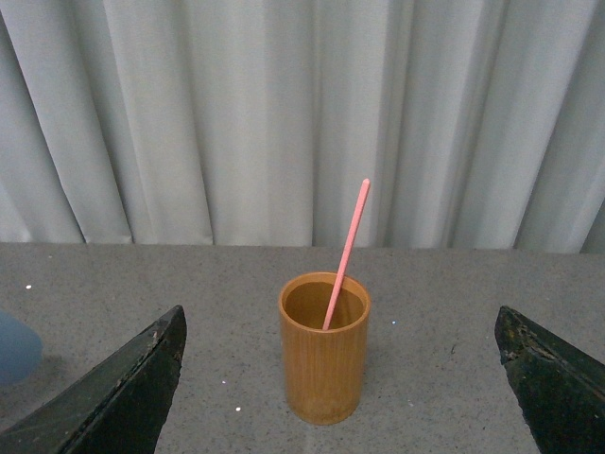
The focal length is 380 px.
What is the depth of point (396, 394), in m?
0.40
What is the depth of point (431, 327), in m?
0.48
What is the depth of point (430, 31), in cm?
51.8
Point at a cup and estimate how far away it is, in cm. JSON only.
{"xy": [322, 359], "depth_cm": 32.2}
